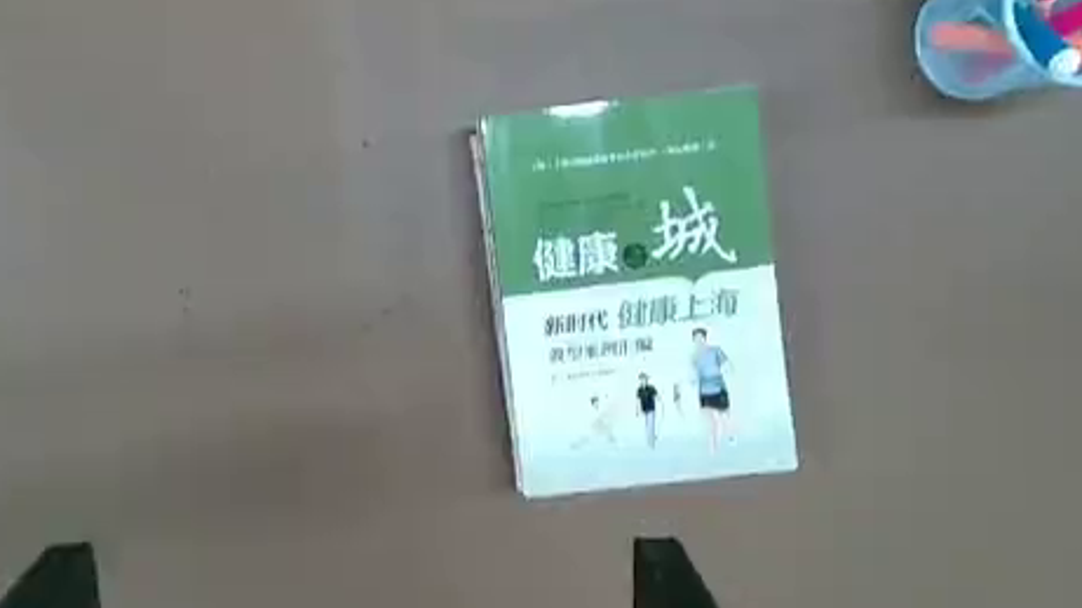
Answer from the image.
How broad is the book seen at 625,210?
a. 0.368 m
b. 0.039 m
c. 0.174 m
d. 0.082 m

c. 0.174 m

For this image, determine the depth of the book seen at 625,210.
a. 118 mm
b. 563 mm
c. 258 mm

b. 563 mm

